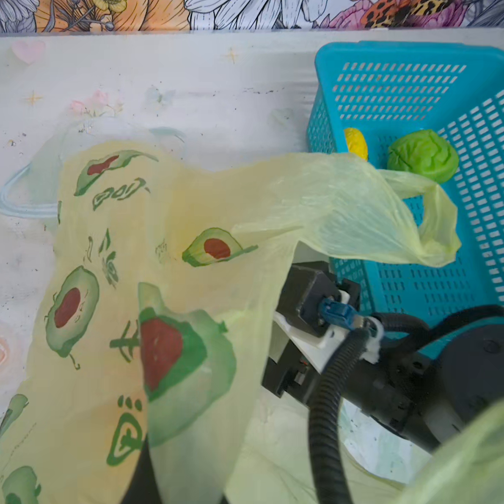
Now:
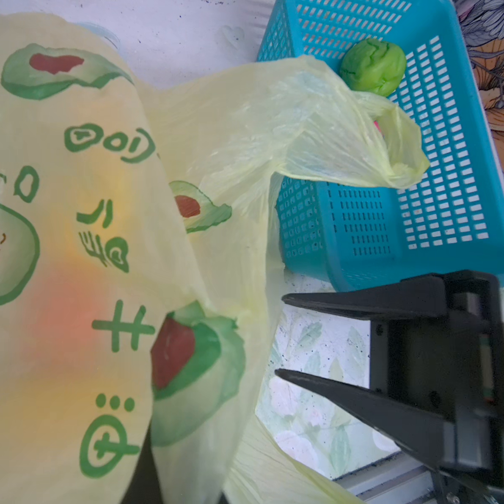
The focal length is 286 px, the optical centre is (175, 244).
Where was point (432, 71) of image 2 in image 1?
[502, 123]
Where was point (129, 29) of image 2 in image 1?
[193, 127]
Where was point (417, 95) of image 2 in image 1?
[488, 147]
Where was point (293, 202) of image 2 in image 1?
[346, 263]
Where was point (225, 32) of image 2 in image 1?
[275, 115]
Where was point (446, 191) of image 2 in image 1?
out of view
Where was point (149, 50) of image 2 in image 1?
[210, 140]
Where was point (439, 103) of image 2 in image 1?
out of view
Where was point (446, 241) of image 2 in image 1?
out of view
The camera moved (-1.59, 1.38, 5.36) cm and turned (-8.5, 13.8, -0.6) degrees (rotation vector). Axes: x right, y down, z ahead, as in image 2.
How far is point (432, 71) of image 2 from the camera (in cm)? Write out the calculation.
In image 1: (502, 123)
Lens distortion: small, but non-square pixels can throw off triangulation
Depth by eye ≈ 37.7 cm
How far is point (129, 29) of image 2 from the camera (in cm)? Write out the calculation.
In image 1: (193, 127)
Lens distortion: small, but non-square pixels can throw off triangulation
Depth by eye ≈ 34.7 cm
